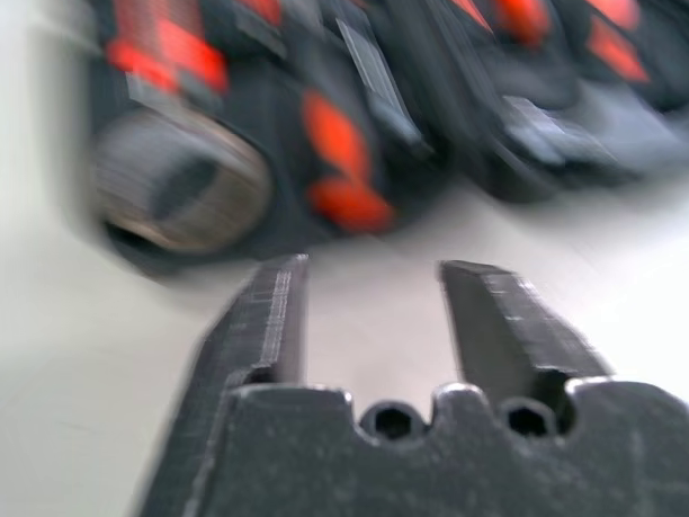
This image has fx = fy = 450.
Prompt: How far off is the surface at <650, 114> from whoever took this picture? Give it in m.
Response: 0.180

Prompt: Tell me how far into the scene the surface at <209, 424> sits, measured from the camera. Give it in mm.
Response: 63

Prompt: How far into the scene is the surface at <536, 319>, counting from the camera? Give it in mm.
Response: 72

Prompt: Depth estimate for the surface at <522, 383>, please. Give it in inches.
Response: 2.6

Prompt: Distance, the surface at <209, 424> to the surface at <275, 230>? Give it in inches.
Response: 3.9

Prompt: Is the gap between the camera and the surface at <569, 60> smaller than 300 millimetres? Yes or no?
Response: Yes.

